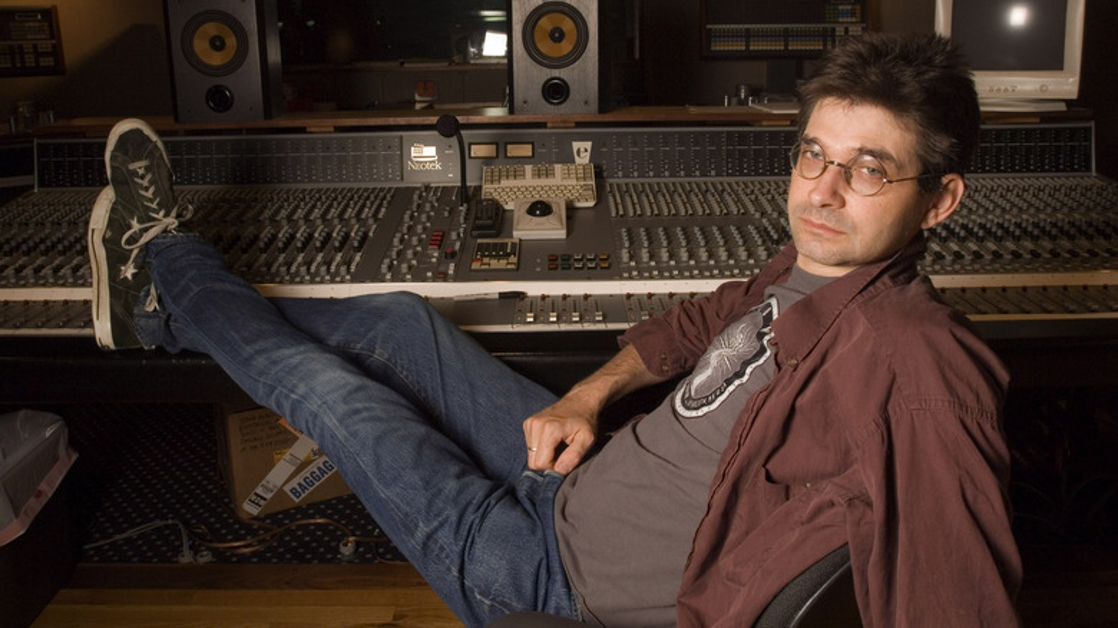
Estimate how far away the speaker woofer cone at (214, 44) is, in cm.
216.2
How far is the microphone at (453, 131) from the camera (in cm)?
193.8
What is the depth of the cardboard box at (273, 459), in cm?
223.4
